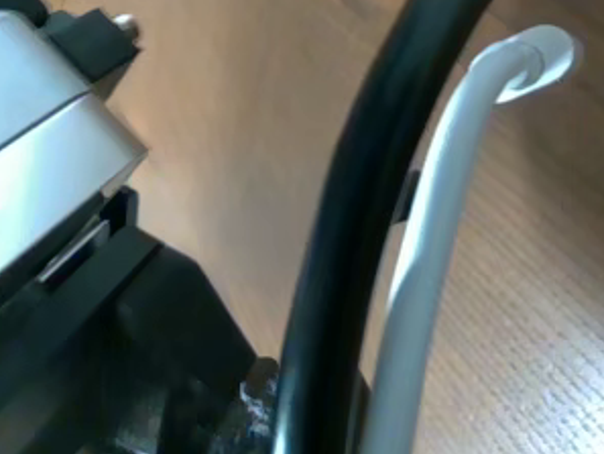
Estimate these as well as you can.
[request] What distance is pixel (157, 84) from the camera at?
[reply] 493 mm
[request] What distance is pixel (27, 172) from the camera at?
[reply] 66 mm
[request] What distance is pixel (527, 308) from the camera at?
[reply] 196 mm
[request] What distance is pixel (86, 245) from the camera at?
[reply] 136 mm
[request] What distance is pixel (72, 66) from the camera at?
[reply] 73 mm
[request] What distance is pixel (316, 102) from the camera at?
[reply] 295 mm
